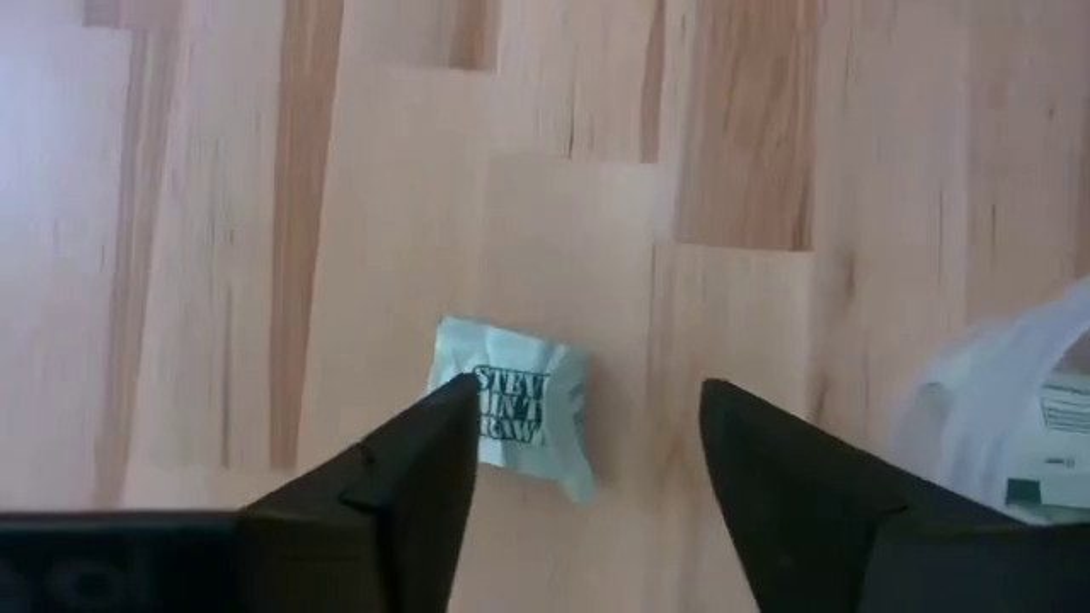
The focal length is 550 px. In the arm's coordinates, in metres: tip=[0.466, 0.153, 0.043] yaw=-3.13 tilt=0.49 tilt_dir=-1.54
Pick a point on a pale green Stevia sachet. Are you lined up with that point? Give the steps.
Pale green Stevia sachet: at (528, 368)
Spot straight below the gripper: (589, 402)
Error right in the image: about -0.016 m
Error up in the image: about 0.008 m
Image right, in the arm's axes = (cos(yaw), sin(yaw)) = (cos(-3.13), sin(-3.13)) = (-1.000, -0.012)
Image up, in the arm's axes = (-sin(yaw), cos(yaw)) = (0.012, -1.000)
Move = error right * image right + error up * image up = -0.016 * (-1.000, -0.012) + 0.008 * (0.012, -1.000) = (0.016, -0.008) m
Target = tip + move = (0.466, 0.153) + (0.016, -0.008) = (0.482, 0.145) m
Distance to move = sqrt(0.016^2 + (-0.008)^2) = 0.018 m
Lined up (within 0.02 m)? 0.018 < 0.02, so yes
